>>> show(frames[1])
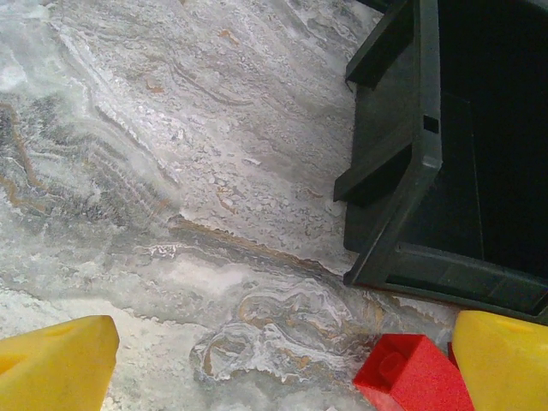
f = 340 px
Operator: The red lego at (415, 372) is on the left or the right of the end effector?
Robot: right
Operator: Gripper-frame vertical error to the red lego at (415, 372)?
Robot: 56 millimeters down
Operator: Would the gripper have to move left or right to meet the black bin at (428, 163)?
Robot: right
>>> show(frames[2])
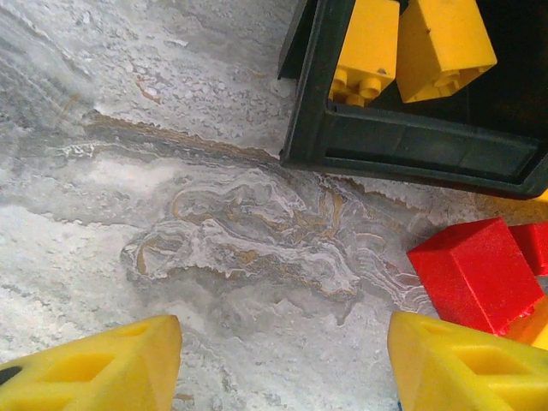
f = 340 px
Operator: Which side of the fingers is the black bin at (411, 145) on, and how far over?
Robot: 51 millimeters right
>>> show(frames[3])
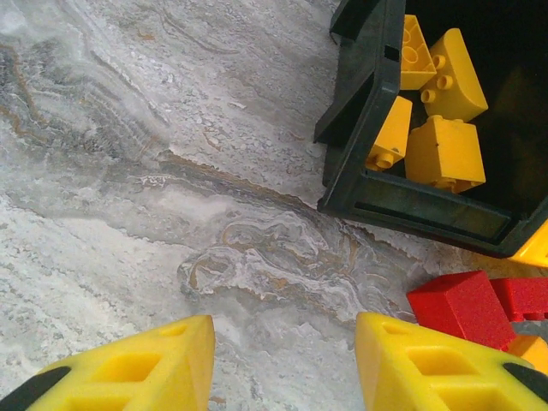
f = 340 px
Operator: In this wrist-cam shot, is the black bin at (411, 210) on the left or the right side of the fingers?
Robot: right
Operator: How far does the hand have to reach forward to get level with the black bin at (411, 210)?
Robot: 89 millimeters
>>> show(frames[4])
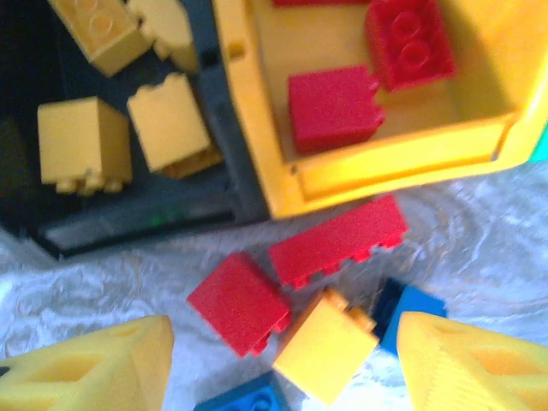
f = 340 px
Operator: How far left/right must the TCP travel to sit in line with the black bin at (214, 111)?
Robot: 24 millimeters left
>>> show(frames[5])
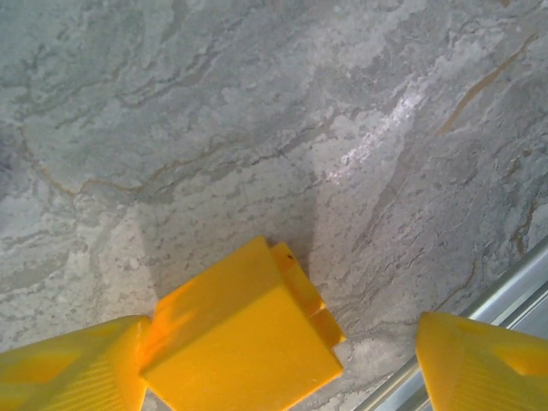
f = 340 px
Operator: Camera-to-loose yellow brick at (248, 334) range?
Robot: 75 millimeters
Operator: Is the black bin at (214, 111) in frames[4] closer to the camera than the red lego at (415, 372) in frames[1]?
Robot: yes
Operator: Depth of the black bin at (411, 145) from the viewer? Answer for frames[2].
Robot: 133 millimeters
